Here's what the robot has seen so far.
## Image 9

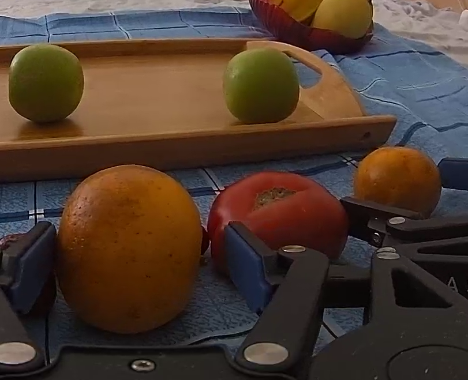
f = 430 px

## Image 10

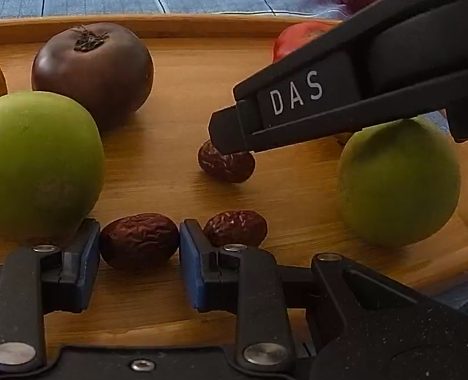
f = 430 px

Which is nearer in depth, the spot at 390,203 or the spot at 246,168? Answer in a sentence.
The spot at 390,203 is closer.

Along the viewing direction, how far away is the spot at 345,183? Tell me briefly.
Somewhere near 0.186m.

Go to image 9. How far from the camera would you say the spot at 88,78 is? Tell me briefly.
About 0.388m from the camera.

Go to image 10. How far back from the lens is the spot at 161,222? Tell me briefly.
Depth: 0.156m.

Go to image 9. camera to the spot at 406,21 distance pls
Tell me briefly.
About 0.892m from the camera.

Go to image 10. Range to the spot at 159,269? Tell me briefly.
Somewhere near 0.170m.

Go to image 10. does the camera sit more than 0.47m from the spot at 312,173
no

